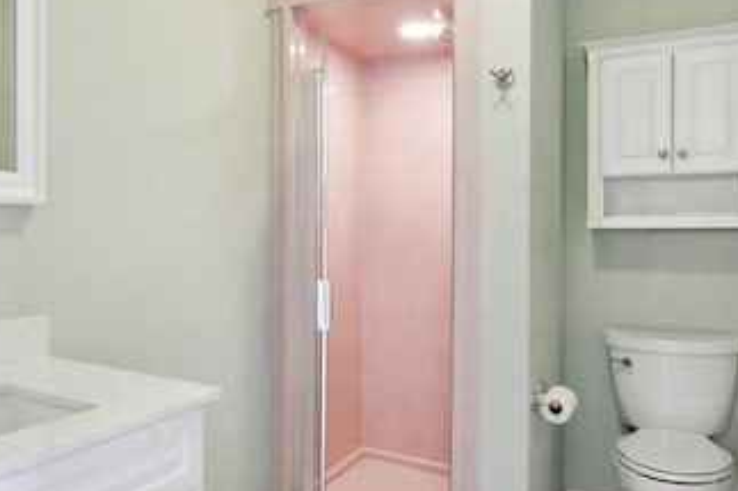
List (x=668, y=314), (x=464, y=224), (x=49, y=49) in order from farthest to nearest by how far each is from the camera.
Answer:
(x=668, y=314), (x=464, y=224), (x=49, y=49)

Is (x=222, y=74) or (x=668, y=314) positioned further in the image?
(x=668, y=314)

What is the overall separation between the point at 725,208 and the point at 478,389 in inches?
49.9

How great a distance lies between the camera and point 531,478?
223 cm

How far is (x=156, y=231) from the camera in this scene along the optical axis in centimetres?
197

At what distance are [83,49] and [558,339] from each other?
2.06 m

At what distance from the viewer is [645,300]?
2.86 meters

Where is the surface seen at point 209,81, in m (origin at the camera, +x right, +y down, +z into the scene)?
(-0.54, -0.56, 2.17)

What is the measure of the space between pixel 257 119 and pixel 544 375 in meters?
1.35

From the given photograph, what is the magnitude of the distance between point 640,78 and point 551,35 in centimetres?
43

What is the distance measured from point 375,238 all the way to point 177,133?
1448 mm

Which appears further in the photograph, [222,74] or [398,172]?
[398,172]

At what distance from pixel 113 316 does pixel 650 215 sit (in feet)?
6.82

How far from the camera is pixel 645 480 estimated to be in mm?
2266

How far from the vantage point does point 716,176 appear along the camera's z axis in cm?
269

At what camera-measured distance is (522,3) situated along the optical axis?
209 centimetres

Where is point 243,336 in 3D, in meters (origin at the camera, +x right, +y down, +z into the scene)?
(-0.46, 0.32, 2.41)

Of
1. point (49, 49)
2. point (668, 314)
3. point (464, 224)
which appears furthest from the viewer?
point (668, 314)

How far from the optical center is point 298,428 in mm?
2475

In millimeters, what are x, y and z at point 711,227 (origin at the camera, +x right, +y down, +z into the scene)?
(1262, -86, 2688)

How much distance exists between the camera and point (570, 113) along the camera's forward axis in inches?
114

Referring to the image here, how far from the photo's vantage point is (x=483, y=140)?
216cm
